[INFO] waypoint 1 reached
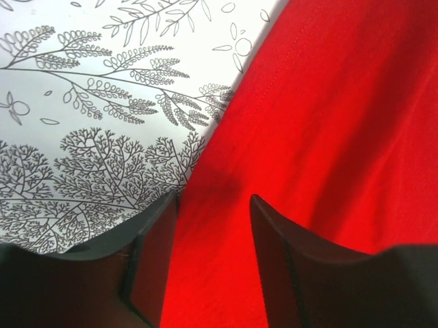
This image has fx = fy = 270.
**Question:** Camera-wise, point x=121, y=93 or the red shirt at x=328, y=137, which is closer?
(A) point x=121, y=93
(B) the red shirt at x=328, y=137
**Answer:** (A) point x=121, y=93

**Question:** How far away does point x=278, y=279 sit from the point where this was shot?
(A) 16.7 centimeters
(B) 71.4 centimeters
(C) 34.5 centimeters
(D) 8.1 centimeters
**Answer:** (D) 8.1 centimeters

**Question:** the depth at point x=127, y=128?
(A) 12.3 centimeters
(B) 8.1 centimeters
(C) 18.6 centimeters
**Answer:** (A) 12.3 centimeters

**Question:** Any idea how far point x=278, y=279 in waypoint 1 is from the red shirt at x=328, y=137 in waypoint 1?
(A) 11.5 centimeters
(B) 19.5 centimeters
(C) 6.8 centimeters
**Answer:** (A) 11.5 centimeters

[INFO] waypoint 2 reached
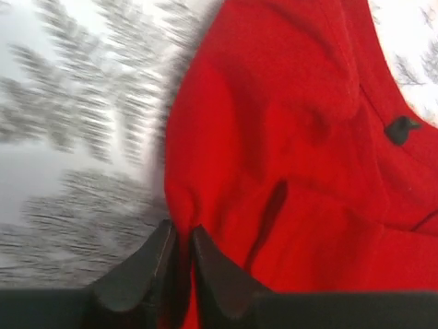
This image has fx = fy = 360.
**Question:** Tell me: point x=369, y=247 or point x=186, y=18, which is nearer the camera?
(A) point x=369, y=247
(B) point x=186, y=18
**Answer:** (B) point x=186, y=18

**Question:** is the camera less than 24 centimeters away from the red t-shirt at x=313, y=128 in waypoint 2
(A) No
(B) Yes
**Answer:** (B) Yes

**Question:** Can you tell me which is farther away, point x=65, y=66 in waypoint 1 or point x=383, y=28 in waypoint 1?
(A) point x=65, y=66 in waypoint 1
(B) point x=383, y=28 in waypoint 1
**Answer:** (B) point x=383, y=28 in waypoint 1

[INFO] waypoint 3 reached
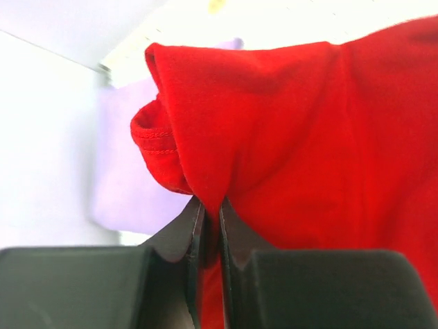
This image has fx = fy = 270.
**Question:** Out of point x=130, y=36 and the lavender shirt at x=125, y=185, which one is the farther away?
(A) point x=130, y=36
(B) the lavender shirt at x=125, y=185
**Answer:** (A) point x=130, y=36

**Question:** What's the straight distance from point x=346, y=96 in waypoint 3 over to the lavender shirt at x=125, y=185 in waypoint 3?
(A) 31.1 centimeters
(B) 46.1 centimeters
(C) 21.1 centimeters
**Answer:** (A) 31.1 centimeters

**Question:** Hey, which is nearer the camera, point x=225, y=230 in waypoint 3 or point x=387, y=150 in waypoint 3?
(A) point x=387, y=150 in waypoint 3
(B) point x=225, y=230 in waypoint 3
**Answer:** (B) point x=225, y=230 in waypoint 3

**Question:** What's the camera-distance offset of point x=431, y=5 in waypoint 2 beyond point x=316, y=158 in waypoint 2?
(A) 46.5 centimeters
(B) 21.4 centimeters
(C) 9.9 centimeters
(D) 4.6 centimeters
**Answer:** (D) 4.6 centimeters

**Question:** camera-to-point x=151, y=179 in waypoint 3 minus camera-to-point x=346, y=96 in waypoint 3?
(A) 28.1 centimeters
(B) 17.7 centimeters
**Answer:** (B) 17.7 centimeters

